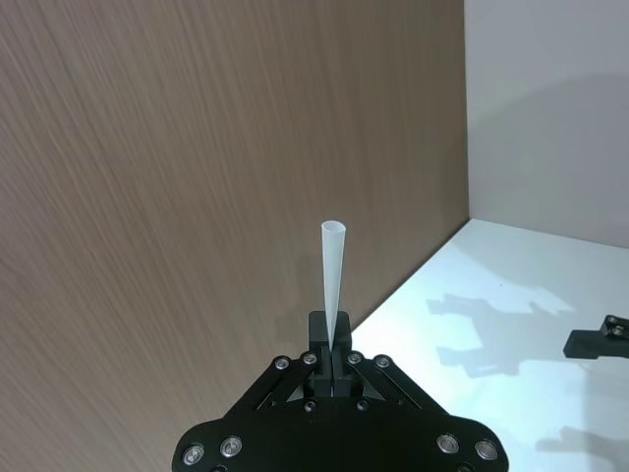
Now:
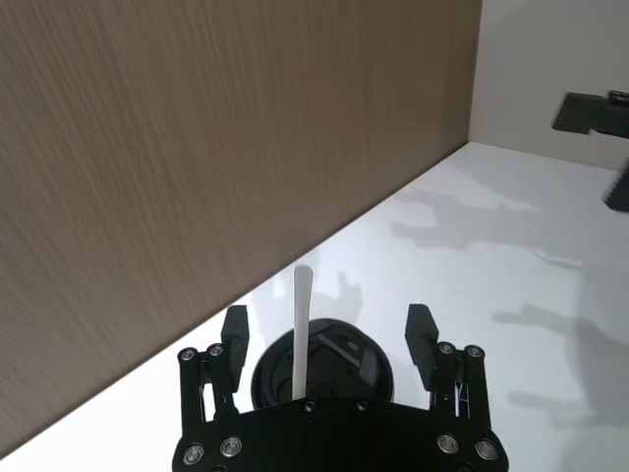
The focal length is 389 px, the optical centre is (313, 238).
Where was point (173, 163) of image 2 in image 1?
[201, 308]
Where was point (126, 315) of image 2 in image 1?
[164, 439]
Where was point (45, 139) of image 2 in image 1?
[104, 313]
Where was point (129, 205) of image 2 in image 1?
[166, 348]
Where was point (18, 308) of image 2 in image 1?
[78, 451]
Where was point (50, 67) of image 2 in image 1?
[109, 261]
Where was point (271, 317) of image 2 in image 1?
hidden
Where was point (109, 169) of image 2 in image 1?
[151, 324]
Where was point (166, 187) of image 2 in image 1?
[196, 327]
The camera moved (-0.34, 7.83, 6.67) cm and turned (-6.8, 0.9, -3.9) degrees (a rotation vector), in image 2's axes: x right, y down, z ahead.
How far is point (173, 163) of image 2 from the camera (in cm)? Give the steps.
Match in image 1: (201, 308)
Lens distortion: small
Without the rotation = (201, 308) rotated by (6.8, -0.9, 3.9) degrees = (193, 253)
Disparity in y = 253 − 163 = 90 px
Pixels from centre = 253 − 238 = 15 px
Depth = (focal length × move down − pixels from centre × move ahead) ÷ disparity = (389 × 7.83 − 15 × 6.67) ÷ 90 = (3045.87 − 100.05) ÷ 90 = 2945.82 ÷ 90 = 32.7 cm
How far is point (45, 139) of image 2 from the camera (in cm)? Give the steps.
Match in image 1: (104, 313)
Lens distortion: small
Without the rotation = (104, 313) rotated by (6.8, -0.9, 3.9) degrees = (96, 252)
Disparity in y = 252 − 139 = 113 px
Pixels from centre = 252 − 238 = 14 px
Depth = (focal length × move down − pixels from centre × move ahead) ÷ disparity = (389 × 7.83 − 14 × 6.67) ÷ 113 = (3045.87 − 93.38) ÷ 113 = 2952.49 ÷ 113 = 26.1 cm
